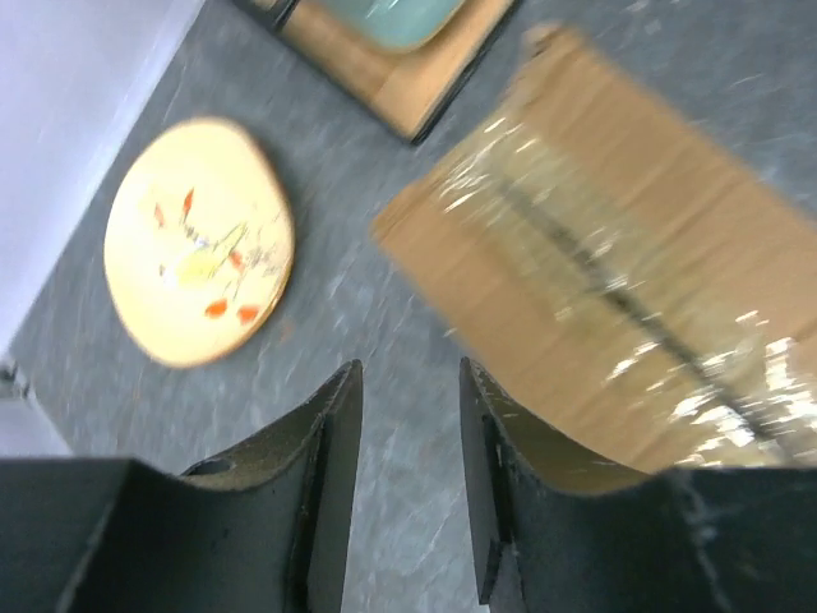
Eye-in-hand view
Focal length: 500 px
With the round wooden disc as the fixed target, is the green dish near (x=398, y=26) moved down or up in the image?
down
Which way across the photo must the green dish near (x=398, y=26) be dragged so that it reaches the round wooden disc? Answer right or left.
left
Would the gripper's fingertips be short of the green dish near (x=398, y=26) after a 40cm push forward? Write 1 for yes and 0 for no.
0
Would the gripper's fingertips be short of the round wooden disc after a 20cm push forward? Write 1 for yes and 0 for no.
1
